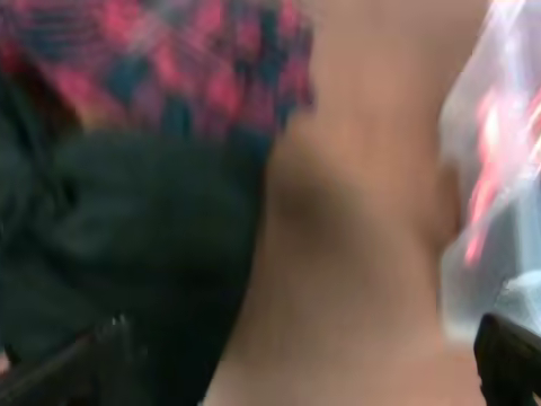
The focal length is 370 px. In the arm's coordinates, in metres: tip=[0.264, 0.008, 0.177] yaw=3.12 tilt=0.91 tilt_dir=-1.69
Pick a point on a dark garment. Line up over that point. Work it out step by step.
Dark garment: at (92, 227)
Going straight down, the gripper lands at: (258, 362)
Offset right in the image ≈ -0.110 m
Offset up in the image ≈ 0.074 m
Image right, in the arm's axes = (cos(yaw), sin(yaw)) = (cos(3.12), sin(3.12)) = (-1.000, 0.022)
Image up, in the arm's axes = (-sin(yaw), cos(yaw)) = (-0.022, -1.000)
Move = offset right * image right + offset up * image up = -0.110 * (-1.000, 0.022) + 0.074 * (-0.022, -1.000) = (0.108, -0.076) m
Target = tip + move = (0.264, 0.008) + (0.108, -0.076) = (0.372, -0.068) m
Distance to move = sqrt(0.108^2 + (-0.076)^2) = 0.132 m
Lined up before the move (within 0.02 m)? 0.132 >= 0.02, so no
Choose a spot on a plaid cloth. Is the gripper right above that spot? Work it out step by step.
Plaid cloth: at (187, 68)
Going straight down, the gripper lands at: (258, 362)
Offset right in the image ≈ -0.071 m
Offset up in the image ≈ 0.213 m
Image right, in the arm's axes = (cos(yaw), sin(yaw)) = (cos(3.12), sin(3.12)) = (-1.000, 0.022)
Image up, in the arm's axes = (-sin(yaw), cos(yaw)) = (-0.022, -1.000)
Move = offset right * image right + offset up * image up = -0.071 * (-1.000, 0.022) + 0.213 * (-0.022, -1.000) = (0.066, -0.215) m
Target = tip + move = (0.264, 0.008) + (0.066, -0.215) = (0.330, -0.207) m
Distance to move = sqrt(0.066^2 + (-0.215)^2) = 0.225 m
Lined up (within 0.02 m)? 0.225 >= 0.02, so no
